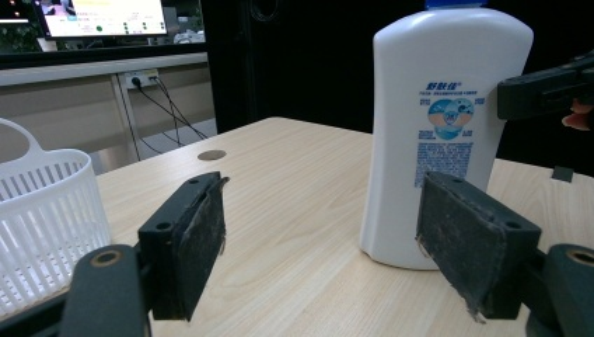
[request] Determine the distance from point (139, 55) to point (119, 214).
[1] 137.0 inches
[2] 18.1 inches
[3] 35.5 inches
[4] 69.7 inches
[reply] [3] 35.5 inches
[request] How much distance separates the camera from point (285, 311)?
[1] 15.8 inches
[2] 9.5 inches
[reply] [2] 9.5 inches
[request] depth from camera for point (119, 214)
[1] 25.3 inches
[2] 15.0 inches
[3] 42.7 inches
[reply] [2] 15.0 inches
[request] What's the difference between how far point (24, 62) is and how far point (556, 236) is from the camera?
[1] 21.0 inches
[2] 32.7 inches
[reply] [1] 21.0 inches
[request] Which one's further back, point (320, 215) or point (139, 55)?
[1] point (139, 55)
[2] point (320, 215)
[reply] [1] point (139, 55)
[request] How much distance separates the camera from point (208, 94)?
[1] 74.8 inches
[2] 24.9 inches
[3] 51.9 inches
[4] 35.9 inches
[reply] [1] 74.8 inches
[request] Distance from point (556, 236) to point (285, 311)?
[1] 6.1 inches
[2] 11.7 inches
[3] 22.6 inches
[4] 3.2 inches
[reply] [2] 11.7 inches
